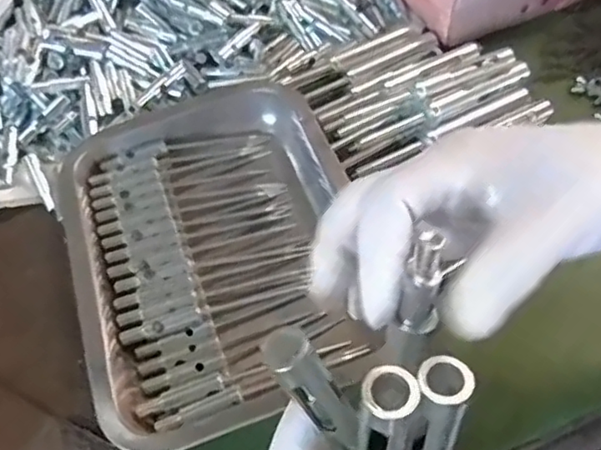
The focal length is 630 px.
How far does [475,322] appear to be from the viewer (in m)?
0.212

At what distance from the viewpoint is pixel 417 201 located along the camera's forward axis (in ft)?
0.765

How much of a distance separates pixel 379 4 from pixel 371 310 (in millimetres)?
413

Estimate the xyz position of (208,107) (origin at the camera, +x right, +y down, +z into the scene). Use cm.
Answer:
(-7.4, -9.4, 50.6)

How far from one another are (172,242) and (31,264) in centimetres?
11.7

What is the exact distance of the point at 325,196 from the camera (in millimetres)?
440

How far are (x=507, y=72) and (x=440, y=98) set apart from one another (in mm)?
57

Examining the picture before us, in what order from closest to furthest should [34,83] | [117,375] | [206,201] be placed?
[117,375]
[206,201]
[34,83]

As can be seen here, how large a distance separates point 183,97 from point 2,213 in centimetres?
16.7

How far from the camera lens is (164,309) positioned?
1.316ft

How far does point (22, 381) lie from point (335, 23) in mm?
383

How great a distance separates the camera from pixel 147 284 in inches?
16.19

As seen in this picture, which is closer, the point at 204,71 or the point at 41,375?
the point at 41,375

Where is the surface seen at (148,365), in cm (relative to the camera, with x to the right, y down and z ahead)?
(-9.4, 8.6, 38.7)

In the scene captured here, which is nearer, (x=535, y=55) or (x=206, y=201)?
(x=206, y=201)

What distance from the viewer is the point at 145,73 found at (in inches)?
20.67

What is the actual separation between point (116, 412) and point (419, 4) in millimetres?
413

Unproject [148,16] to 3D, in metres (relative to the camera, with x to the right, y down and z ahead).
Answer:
(-0.132, -0.181, 0.552)

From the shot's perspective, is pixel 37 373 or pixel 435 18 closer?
pixel 37 373

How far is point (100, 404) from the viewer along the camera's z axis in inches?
14.02

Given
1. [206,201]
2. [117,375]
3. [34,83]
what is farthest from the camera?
[34,83]

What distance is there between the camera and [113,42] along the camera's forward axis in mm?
531

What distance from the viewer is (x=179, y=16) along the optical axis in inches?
21.21
